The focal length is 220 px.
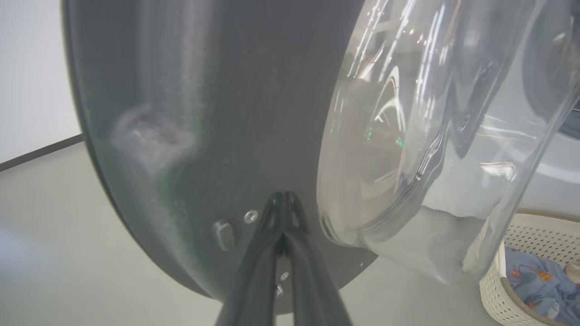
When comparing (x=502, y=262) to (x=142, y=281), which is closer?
(x=502, y=262)

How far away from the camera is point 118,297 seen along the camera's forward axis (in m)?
0.52

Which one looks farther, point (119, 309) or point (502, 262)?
point (119, 309)

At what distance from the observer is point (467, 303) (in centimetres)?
44.0

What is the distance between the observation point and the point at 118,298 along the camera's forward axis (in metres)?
0.52

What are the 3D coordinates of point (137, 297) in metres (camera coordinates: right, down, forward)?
(-0.365, 0.340, 0.523)

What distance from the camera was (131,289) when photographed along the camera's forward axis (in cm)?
53.9

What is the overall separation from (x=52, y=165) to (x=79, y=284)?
0.82 metres

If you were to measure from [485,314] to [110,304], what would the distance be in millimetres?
824

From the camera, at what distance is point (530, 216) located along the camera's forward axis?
0.43 meters

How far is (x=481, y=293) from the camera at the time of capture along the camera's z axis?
0.43 metres

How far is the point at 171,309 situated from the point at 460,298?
63.0cm

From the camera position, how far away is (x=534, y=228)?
434 mm

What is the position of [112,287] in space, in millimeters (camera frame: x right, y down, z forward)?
(-449, 332, 545)

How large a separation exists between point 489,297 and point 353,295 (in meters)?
0.26

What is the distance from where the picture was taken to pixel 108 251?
2.063 feet
